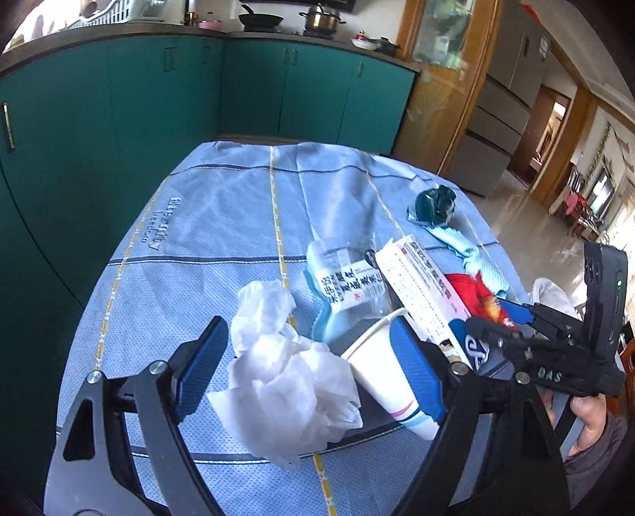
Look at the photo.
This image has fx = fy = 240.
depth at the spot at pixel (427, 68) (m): 1.113
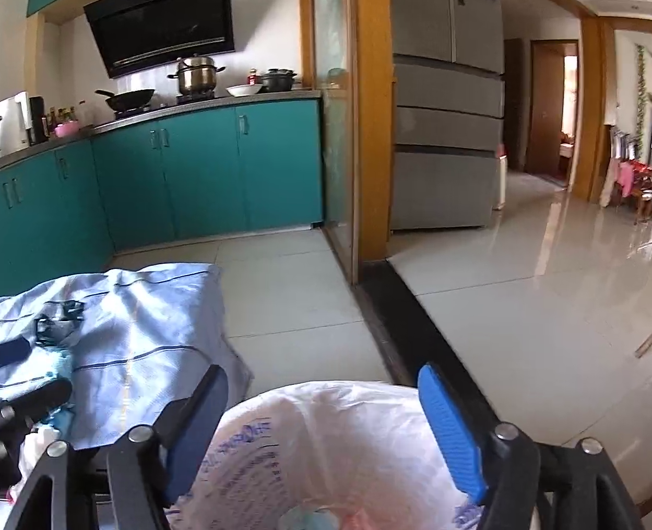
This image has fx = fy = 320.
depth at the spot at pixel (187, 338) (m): 0.335
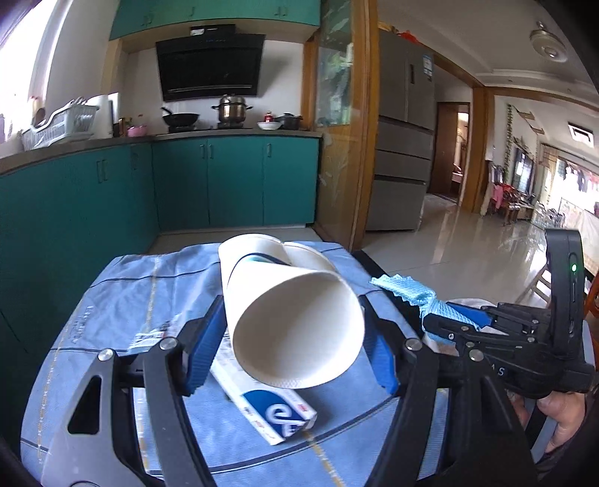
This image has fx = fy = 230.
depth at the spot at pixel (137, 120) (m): 1.614
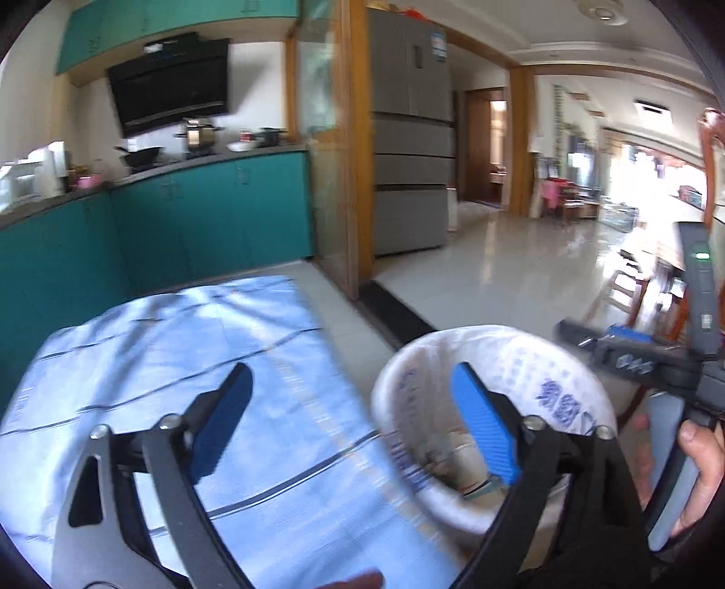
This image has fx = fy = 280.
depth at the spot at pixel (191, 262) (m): 1.558
